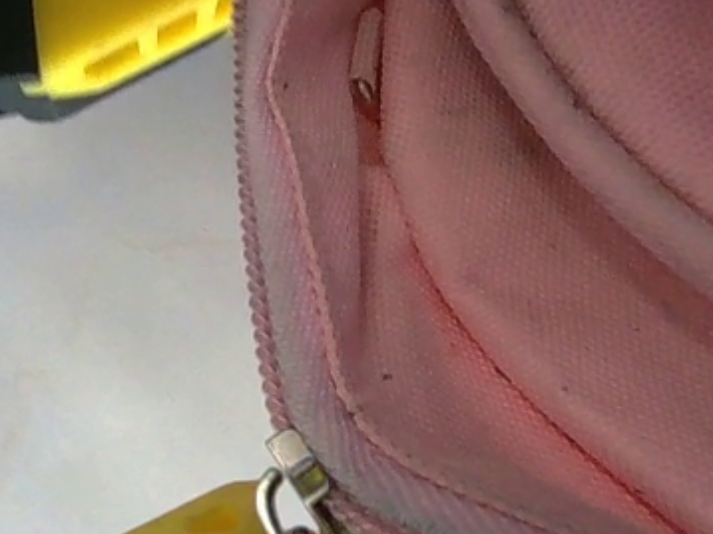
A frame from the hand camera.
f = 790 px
Prompt: If I'm looking through this camera, how far away is point (138, 419)?
(A) 11.1 centimeters (B) 19.6 centimeters
Response: (B) 19.6 centimeters

Prompt: Give me the depth of point (198, 216).
(A) 18.3 centimeters (B) 33.7 centimeters (C) 62.0 centimeters
Response: (A) 18.3 centimeters

Prompt: Guess how far point (186, 184) is from the lens.
(A) 8.9 centimeters (B) 18.4 centimeters
Response: (B) 18.4 centimeters

Prompt: Quick check: how far is point (186, 184) from point (216, 64)?
(A) 2.9 centimeters (B) 0.6 centimeters (C) 1.4 centimeters (D) 6.2 centimeters
Response: (A) 2.9 centimeters

